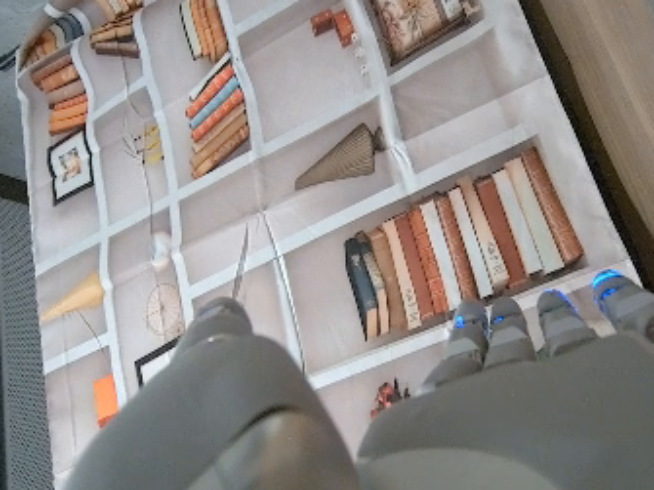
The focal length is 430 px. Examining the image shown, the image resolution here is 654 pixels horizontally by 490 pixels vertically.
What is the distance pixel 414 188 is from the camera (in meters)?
0.52

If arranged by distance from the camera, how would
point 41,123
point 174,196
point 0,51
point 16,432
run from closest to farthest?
1. point 174,196
2. point 41,123
3. point 0,51
4. point 16,432

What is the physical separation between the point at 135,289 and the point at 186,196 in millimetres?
150

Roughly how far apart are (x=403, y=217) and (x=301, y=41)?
309mm

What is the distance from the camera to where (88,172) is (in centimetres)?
79.9

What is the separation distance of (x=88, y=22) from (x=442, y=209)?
759 mm

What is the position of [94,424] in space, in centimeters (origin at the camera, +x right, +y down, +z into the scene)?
(-33.1, 24.2, 68.3)

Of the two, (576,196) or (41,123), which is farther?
(41,123)

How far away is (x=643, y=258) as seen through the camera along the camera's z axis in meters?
0.40

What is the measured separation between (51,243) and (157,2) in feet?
1.39

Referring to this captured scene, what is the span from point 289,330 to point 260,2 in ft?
1.53

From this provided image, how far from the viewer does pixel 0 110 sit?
1300 mm

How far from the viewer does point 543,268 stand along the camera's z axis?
0.43m

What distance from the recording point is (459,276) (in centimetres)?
47.2

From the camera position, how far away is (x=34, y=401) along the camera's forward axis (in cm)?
134.2

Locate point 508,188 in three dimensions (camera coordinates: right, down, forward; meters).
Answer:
(0.208, -0.059, 0.468)

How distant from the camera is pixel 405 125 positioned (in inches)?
21.41

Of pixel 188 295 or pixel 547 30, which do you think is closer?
pixel 547 30

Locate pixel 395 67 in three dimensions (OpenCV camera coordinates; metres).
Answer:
(0.096, -0.220, 0.583)

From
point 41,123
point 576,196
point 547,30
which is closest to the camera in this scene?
point 576,196

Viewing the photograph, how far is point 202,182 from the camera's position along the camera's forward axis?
27.27 inches

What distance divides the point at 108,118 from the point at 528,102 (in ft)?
2.24

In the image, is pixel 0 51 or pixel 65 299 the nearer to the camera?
pixel 65 299
